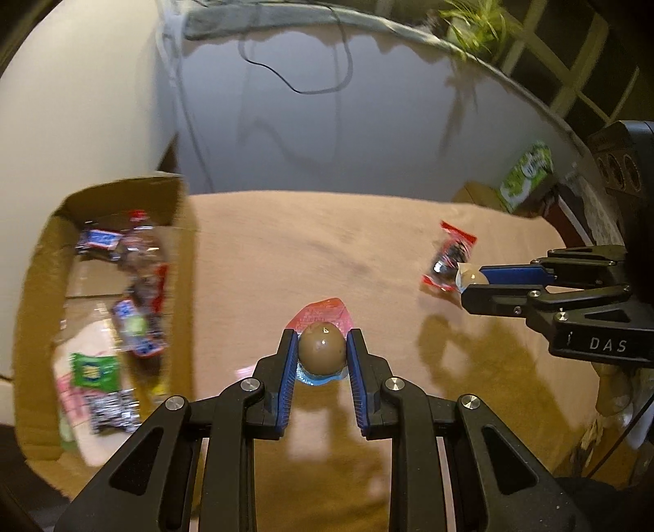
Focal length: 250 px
The actual distance between the green package seen at (527,175) and the brown packaged egg seen at (321,348) is close to 37.5 inches.
Comparing the green package seen at (527,175) with the brown packaged egg seen at (321,348), the object at greater depth is the green package.
As far as I can tell, the tan tablecloth seen at (285,254) is 8.8 inches from the camera.
